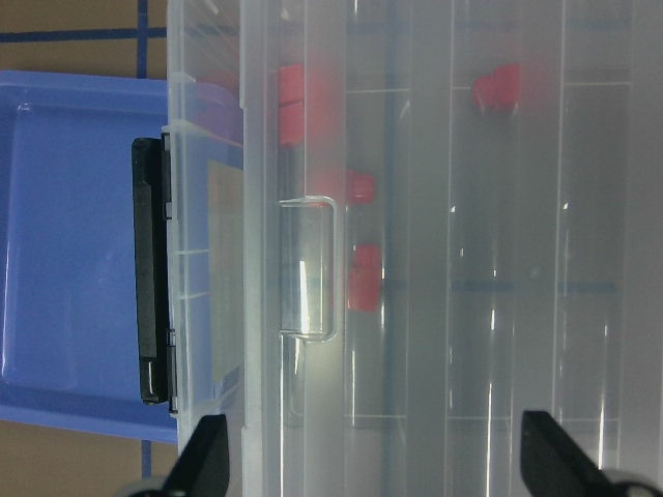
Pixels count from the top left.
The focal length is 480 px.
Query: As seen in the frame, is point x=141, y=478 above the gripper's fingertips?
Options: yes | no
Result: no
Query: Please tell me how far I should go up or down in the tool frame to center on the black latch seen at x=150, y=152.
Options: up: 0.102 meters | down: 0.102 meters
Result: up: 0.102 meters
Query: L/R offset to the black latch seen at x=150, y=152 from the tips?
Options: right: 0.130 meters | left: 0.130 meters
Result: left: 0.130 meters
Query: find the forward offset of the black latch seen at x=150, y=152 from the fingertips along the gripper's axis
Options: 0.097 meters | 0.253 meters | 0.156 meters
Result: 0.156 meters
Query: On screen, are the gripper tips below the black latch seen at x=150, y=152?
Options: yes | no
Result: yes
